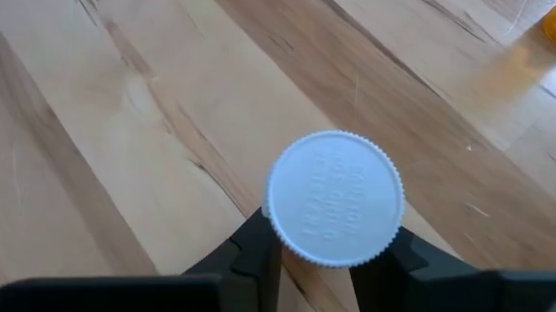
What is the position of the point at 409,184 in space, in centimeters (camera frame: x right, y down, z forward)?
(5.1, 1.1, 12.1)

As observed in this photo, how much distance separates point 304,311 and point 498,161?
0.316 ft

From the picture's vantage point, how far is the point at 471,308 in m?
0.041

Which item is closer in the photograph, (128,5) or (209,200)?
(209,200)

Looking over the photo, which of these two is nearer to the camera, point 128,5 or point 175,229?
point 175,229

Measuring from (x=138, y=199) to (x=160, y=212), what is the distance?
0.010m

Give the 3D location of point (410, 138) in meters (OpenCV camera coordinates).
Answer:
(0.054, -0.007, 0.127)

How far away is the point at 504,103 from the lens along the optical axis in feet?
0.431

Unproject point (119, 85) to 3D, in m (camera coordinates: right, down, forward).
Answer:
(-0.069, -0.031, 0.138)

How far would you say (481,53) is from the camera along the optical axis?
0.457 ft

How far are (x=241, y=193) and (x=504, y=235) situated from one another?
0.329 feet

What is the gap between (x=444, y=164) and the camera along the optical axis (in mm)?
123

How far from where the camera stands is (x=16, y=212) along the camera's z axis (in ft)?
0.397

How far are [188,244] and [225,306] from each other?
8.3 centimetres

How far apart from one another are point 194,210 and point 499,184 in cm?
11.9

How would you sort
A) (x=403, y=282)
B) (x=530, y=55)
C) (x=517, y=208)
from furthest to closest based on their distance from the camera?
(x=530, y=55)
(x=517, y=208)
(x=403, y=282)

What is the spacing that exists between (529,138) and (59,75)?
20.4 cm

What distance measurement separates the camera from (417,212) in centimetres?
11.8

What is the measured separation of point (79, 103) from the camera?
0.135 metres

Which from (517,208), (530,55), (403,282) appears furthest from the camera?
(530,55)

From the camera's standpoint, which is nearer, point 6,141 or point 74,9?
point 6,141

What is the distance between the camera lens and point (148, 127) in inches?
5.17

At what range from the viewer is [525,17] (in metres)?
0.145
